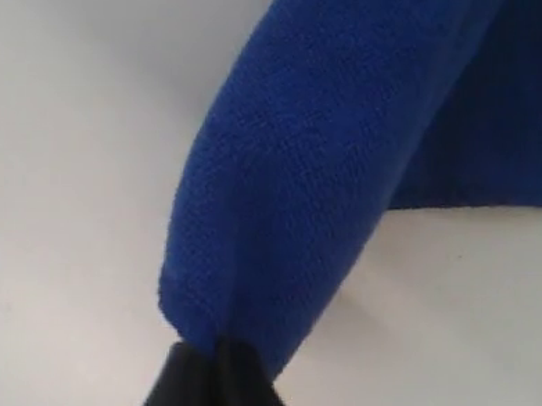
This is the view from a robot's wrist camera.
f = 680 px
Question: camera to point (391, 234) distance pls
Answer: 8.5 inches.

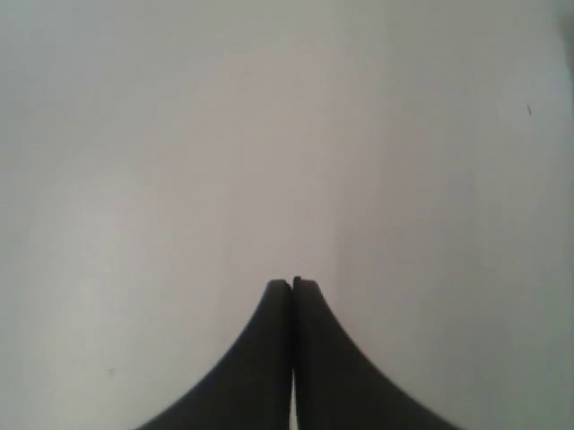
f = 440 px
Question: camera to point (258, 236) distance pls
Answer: 9.7 inches.

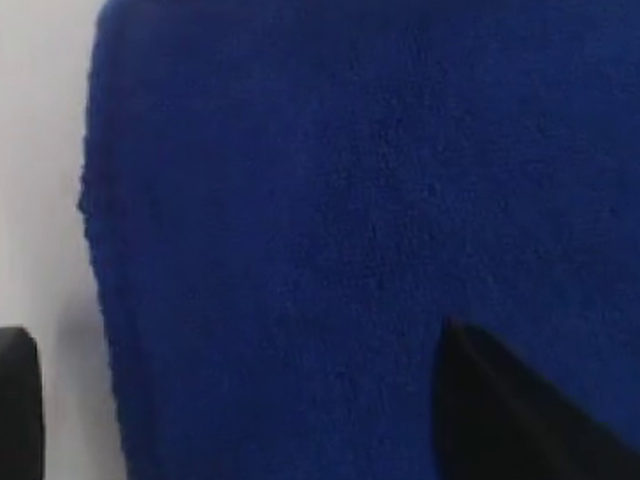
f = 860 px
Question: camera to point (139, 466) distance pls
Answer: 5.8 inches.

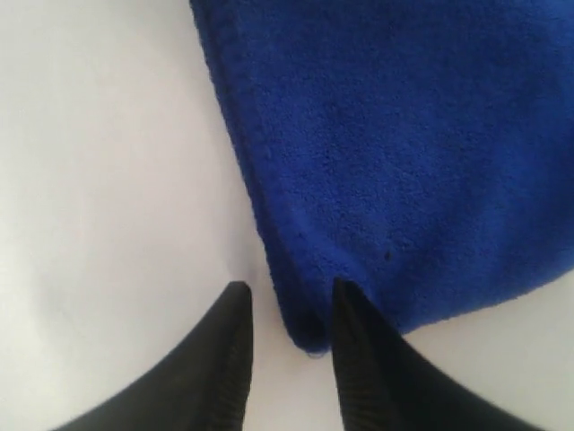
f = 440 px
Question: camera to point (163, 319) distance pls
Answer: 5.0 inches.

